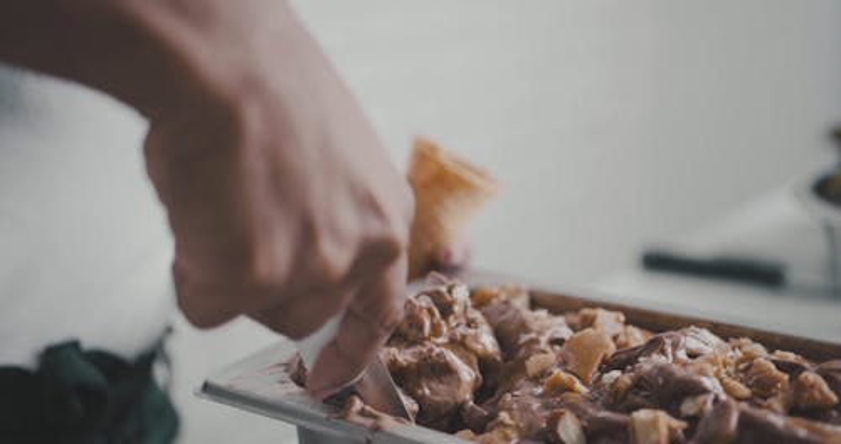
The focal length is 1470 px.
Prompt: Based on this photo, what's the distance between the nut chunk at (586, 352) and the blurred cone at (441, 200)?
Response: 15.7 cm

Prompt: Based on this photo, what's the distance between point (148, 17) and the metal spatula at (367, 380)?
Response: 16.9 cm

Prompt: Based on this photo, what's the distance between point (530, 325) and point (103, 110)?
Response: 22.4 cm

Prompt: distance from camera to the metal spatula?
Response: 50.6 cm

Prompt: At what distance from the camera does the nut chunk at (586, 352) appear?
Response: 53.1 cm

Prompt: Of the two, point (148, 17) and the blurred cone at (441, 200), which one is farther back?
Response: The blurred cone at (441, 200)

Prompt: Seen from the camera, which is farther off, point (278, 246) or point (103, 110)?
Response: Point (103, 110)

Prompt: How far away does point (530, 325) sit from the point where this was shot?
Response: 56.3 cm

